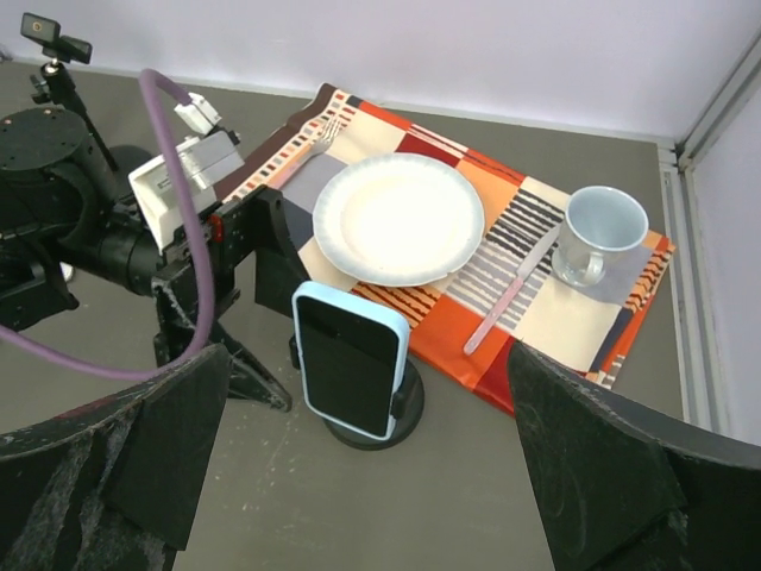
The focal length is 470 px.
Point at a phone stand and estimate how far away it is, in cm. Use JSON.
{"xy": [408, 391], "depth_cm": 31.5}
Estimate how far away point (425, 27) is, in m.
0.646
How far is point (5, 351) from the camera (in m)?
0.542
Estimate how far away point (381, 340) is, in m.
0.281
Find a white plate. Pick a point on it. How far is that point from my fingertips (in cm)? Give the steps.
Where the fingertips would meet: at (368, 352), depth: about 14.9 cm
White plate: at (397, 219), depth: about 59.6 cm
Forward = object depth - fingertip depth = 59.6 - 14.9 = 44.7 cm
Right of the fingertips: about 2.6 cm
Down from the fingertips: about -10.9 cm
Distance = sqrt(forward^2 + right^2 + down^2) = sqrt(44.7^2 + 2.6^2 + (-10.9)^2) = 46.1 cm
